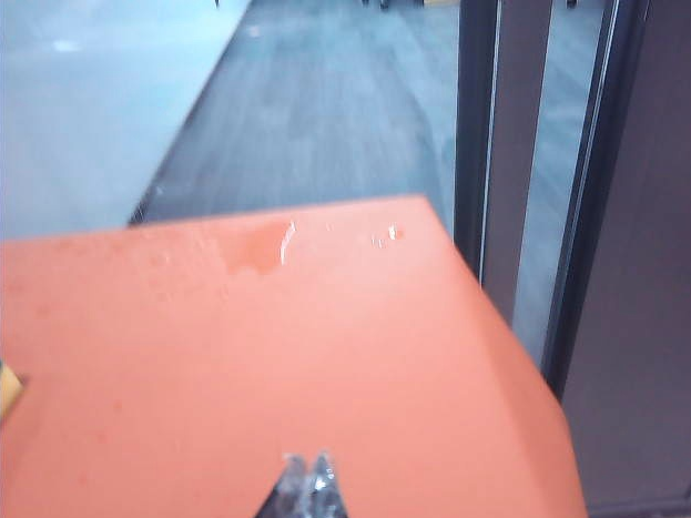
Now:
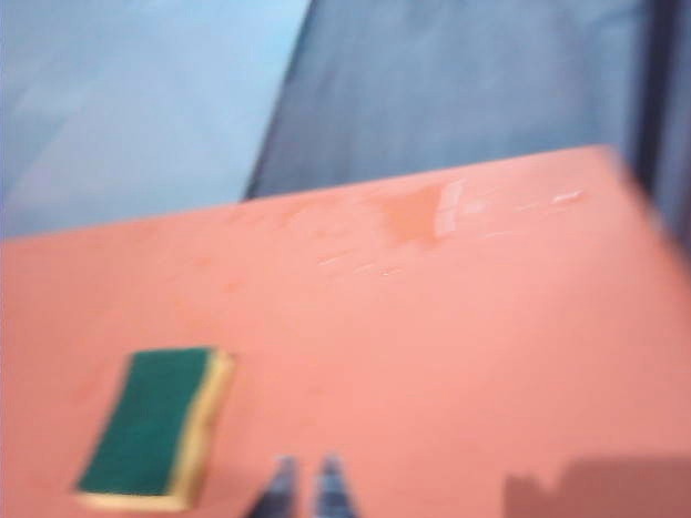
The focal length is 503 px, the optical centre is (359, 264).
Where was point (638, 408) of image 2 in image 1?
[435, 394]
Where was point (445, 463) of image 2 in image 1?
[252, 458]
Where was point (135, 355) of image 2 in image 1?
out of view
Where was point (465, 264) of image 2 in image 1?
[296, 285]
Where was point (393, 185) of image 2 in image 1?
[236, 222]
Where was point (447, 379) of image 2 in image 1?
[265, 383]
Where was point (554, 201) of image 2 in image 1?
[379, 236]
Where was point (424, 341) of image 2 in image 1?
[247, 350]
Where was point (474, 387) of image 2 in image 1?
[290, 387]
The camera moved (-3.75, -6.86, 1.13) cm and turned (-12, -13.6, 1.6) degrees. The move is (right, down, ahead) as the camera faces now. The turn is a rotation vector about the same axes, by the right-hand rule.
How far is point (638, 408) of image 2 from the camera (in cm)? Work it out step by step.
In image 1: (435, 394)
Lens distortion: small
With the camera's turn undone = (435, 394) rotated by (12, 13.6, -1.6) degrees = (562, 286)
Disparity in y = 286 − 408 = -122 px
Pixels from centre = 286 − 264 = 22 px
Depth = (focal length × move down − pixels from centre × move ahead) / disparity = (503 × (-6.86) − 22 × 1.13) / (-122) = (-3450.58 − 24.86) / (-122) = -3475.44 / (-122) = 28.5 cm
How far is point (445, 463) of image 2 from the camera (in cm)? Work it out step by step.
In image 1: (252, 458)
Lens distortion: small
With the camera's turn undone = (252, 458) rotated by (12, 13.6, -1.6) degrees = (379, 343)
Disparity in y = 343 − 463 = -120 px
Pixels from centre = 343 − 264 = 79 px
Depth = (focal length × move down − pixels from centre × move ahead) / disparity = (503 × (-6.86) − 79 × 1.13) / (-120) = (-3450.58 − 89.27) / (-120) = -3539.85 / (-120) = 29.5 cm
